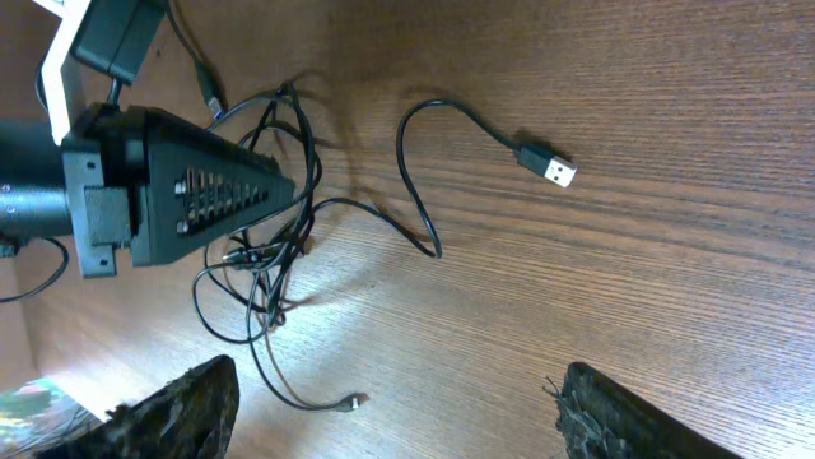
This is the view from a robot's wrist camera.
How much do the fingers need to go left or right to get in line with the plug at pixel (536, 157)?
Right by 6.8 cm
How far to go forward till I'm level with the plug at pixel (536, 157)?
14.0 cm
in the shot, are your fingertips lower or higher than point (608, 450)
Higher
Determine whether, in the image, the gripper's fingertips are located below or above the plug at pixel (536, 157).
Below
